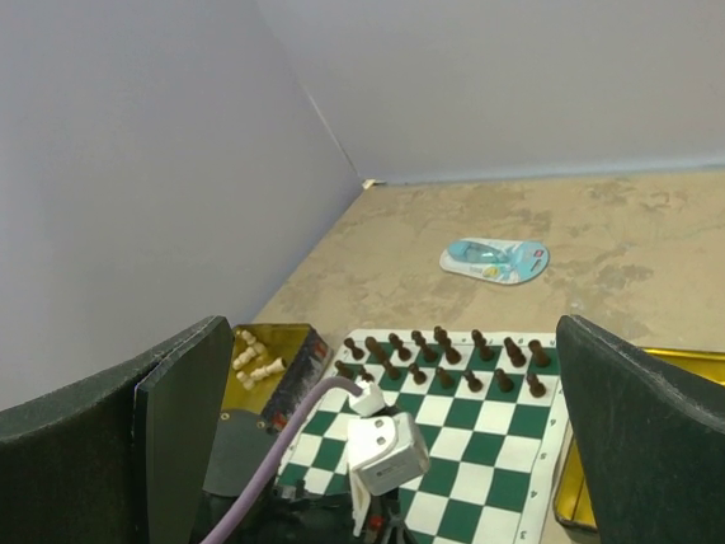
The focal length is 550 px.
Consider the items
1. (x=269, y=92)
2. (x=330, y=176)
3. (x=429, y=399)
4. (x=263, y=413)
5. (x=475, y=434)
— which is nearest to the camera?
(x=475, y=434)

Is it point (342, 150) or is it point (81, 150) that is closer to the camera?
point (81, 150)

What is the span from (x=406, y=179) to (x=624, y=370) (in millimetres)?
967

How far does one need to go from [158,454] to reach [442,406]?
527 mm

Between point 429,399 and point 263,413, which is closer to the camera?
point 429,399

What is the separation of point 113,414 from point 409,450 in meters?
0.270

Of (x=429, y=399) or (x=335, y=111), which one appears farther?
(x=335, y=111)

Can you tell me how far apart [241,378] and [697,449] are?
29.72 inches

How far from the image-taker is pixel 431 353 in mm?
661

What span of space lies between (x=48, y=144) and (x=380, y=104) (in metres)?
0.502

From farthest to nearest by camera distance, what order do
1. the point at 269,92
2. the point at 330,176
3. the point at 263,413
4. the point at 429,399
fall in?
the point at 330,176, the point at 269,92, the point at 263,413, the point at 429,399

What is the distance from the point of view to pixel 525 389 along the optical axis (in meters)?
0.565

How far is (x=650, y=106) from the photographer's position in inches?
26.46

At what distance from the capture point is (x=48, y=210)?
75.4 cm

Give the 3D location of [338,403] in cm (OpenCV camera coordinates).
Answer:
(-2.9, 16.3, 69.0)

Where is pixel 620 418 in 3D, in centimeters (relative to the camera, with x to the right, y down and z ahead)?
(5.0, 2.8, 10.4)

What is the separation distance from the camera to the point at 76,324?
789 mm

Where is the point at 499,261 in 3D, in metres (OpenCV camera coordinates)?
(0.185, -0.014, 0.732)

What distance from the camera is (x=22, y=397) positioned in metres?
0.748

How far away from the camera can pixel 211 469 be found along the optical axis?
0.311 meters

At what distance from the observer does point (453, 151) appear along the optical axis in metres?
0.932

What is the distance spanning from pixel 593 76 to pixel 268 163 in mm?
554

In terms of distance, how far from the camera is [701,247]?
0.585 m
